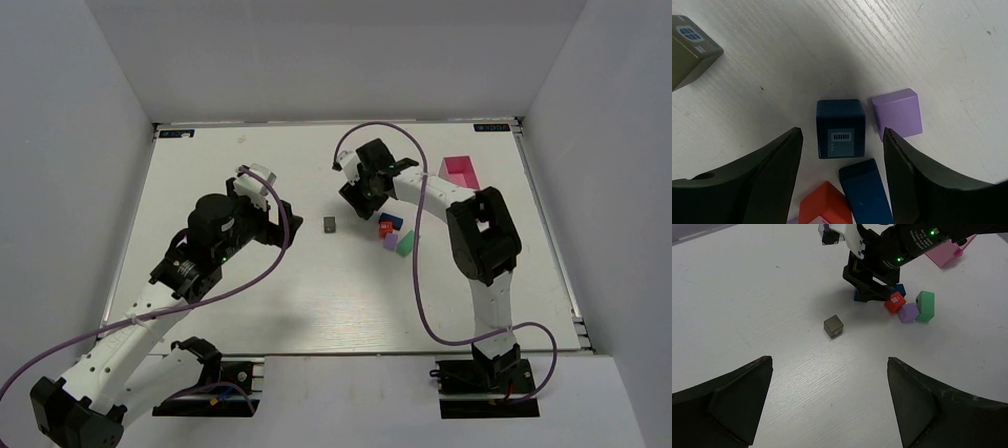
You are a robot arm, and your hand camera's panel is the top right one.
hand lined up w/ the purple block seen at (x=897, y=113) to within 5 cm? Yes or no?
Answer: yes
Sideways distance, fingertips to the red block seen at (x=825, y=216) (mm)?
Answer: 12 to the left
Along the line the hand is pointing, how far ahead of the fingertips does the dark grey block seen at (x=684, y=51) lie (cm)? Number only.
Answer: 1.5
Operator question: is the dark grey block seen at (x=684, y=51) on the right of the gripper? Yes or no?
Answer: no
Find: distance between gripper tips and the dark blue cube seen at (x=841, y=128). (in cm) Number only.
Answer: 0.7
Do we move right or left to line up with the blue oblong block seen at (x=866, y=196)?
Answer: right
